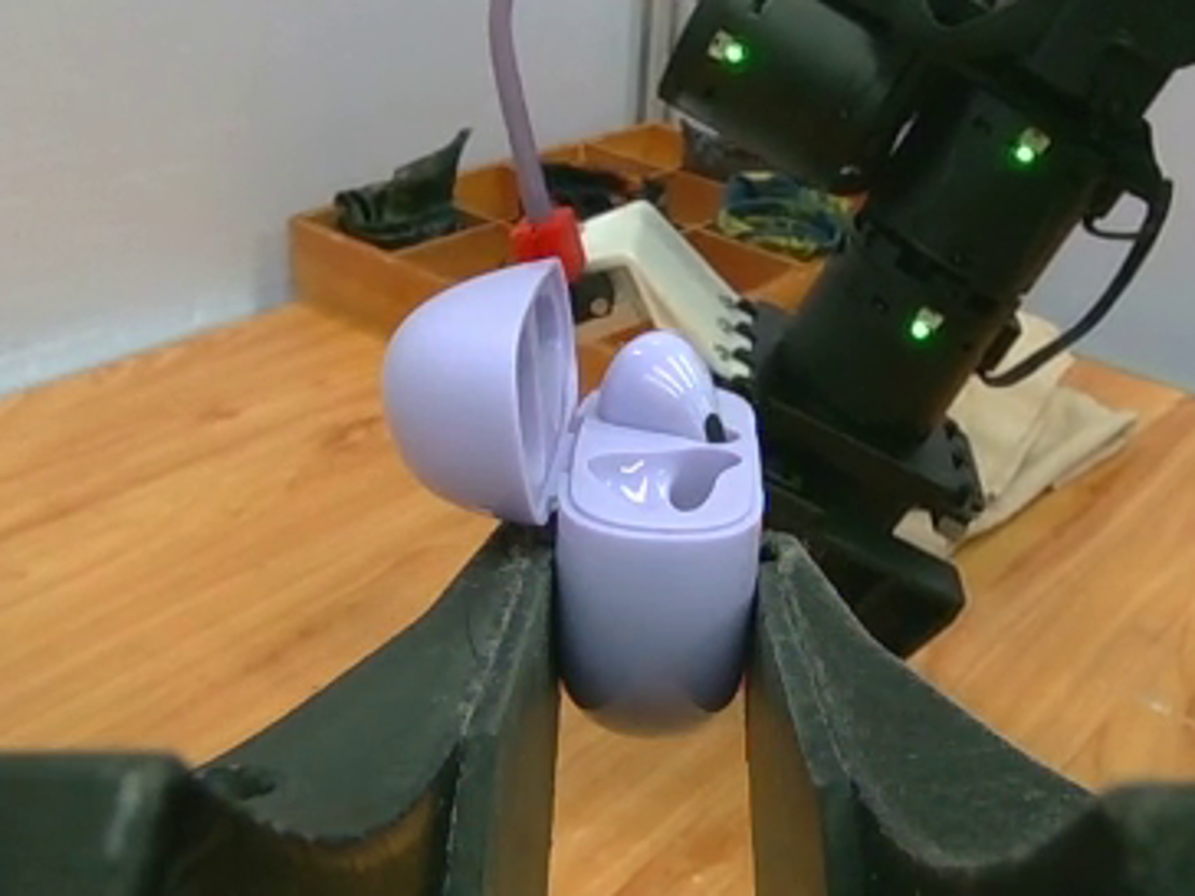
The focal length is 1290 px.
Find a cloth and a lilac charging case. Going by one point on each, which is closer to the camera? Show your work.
Cloth: pixel (1039, 431), depth ≈ 63.4 cm
Lilac charging case: pixel (645, 480), depth ≈ 12.7 cm
Depths: 12.7 < 63.4
Answer: lilac charging case
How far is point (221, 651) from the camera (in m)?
0.478
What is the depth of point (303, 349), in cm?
71.6
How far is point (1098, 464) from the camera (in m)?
0.653
